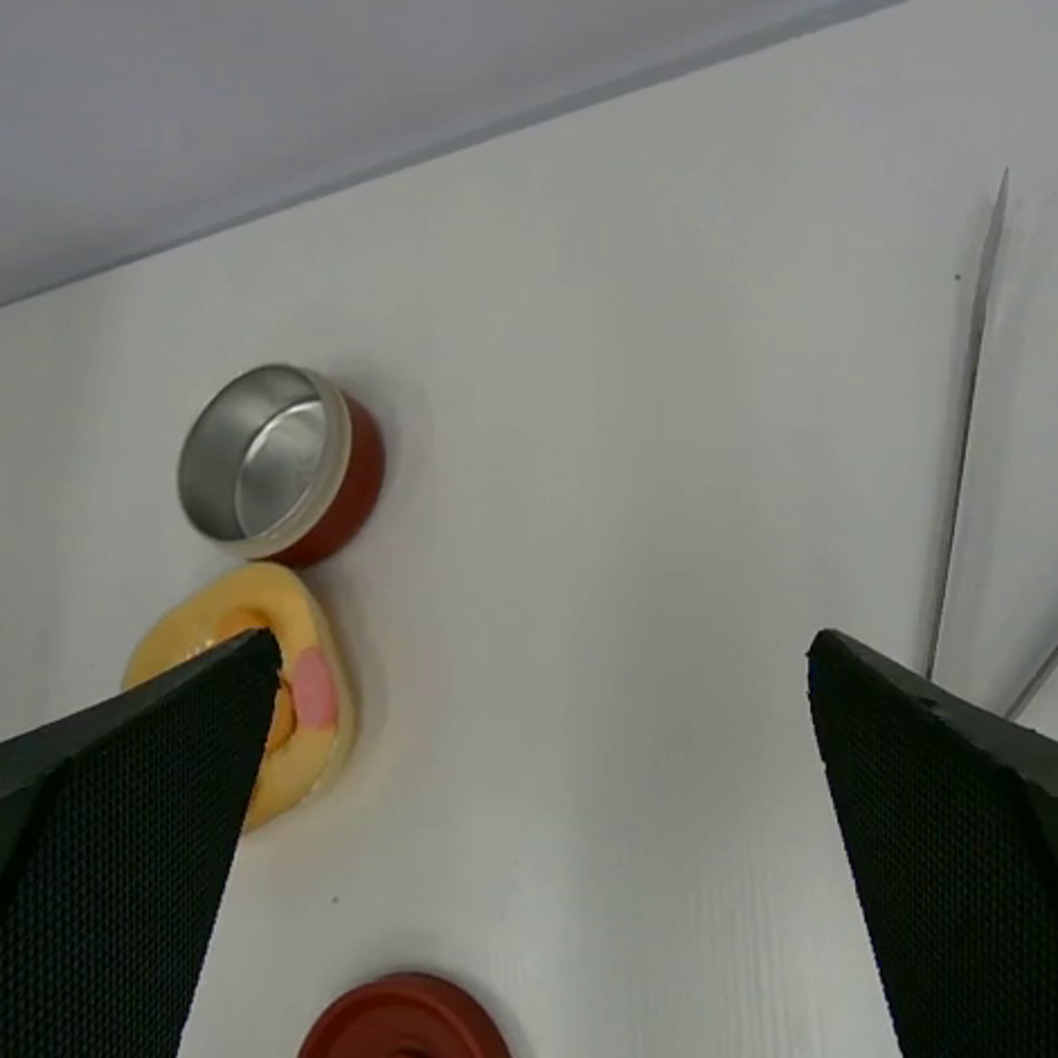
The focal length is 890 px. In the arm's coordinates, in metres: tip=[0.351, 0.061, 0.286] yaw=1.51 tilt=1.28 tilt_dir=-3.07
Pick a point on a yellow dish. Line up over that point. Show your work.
Yellow dish: pixel (259, 595)
Where the gripper would land: (795, 783)
Error right in the picture ~ -0.286 m
Error up in the picture ~ 0.112 m
Picture right, in the arm's axes = (cos(yaw), sin(yaw)) = (cos(1.51), sin(1.51)) = (0.061, 0.998)
Picture up, in the arm's axes = (-sin(yaw), cos(yaw)) = (-0.998, 0.061)
Move = error right * picture right + error up * picture up = -0.286 * (0.061, 0.998) + 0.112 * (-0.998, 0.061) = (-0.129, -0.279) m
Goal = tip + move = (0.351, 0.061) + (-0.129, -0.279) = (0.222, -0.218) m
Distance to move = sqrt((-0.129)**2 + (-0.279)**2) = 0.307 m
Lined up already (within 0.02 m)? 0.307 >= 0.02, so no
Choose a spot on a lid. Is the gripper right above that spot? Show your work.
Lid: pixel (410, 1014)
Where the gripper would land: (795, 783)
Error right in the picture ~ -0.182 m
Error up in the picture ~ -0.097 m
Picture right, in the arm's axes = (cos(yaw), sin(yaw)) = (cos(1.51), sin(1.51)) = (0.061, 0.998)
Picture up, in the arm's axes = (-sin(yaw), cos(yaw)) = (-0.998, 0.061)
Move = error right * picture right + error up * picture up = -0.182 * (0.061, 0.998) + (-0.097) * (-0.998, 0.061) = (0.086, -0.188) m
Goal = tip + move = (0.351, 0.061) + (0.086, -0.188) = (0.437, -0.127) m
Distance to move = sqrt(0.086**2 + (-0.188)**2) = 0.207 m
Lined up (within 0.02 m)? 0.207 >= 0.02, so no
